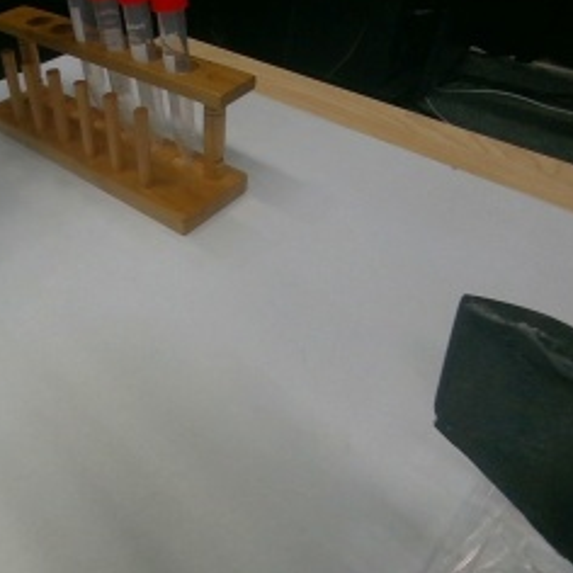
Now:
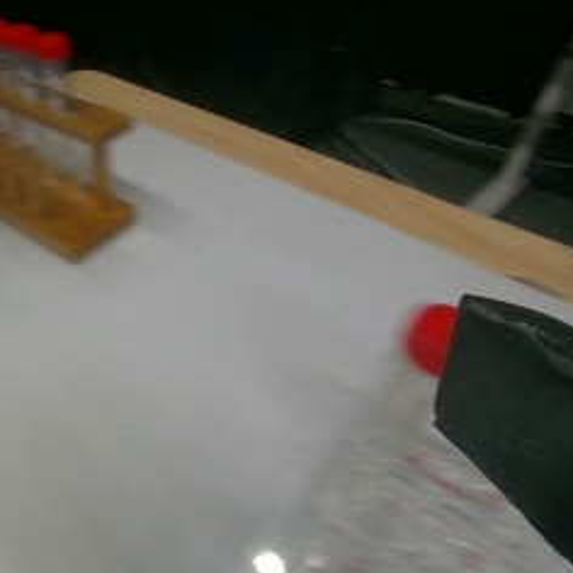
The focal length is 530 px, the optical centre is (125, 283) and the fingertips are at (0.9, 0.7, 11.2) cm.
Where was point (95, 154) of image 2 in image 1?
[209, 116]
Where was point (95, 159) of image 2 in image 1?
[208, 122]
